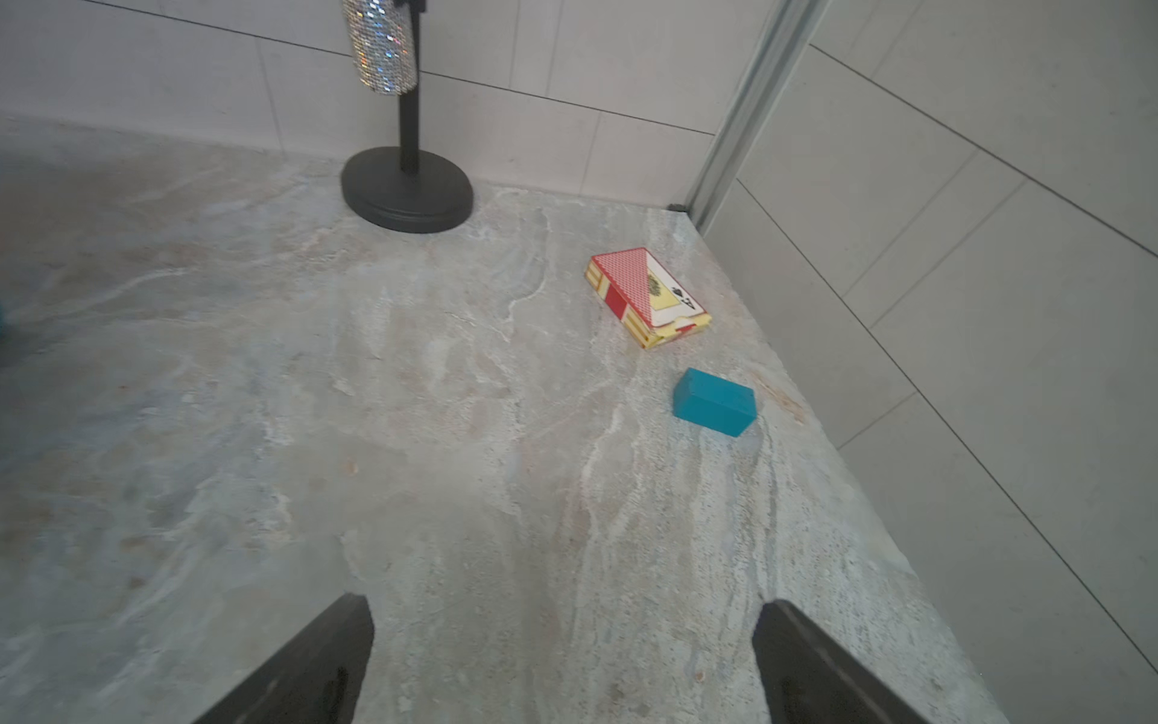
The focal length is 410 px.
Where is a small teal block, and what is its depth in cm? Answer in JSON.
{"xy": [713, 403], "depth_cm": 28.8}
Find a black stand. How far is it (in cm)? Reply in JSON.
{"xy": [404, 187], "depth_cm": 37.5}
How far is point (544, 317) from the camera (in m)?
0.334
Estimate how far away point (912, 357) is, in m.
0.301
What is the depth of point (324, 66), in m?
0.345
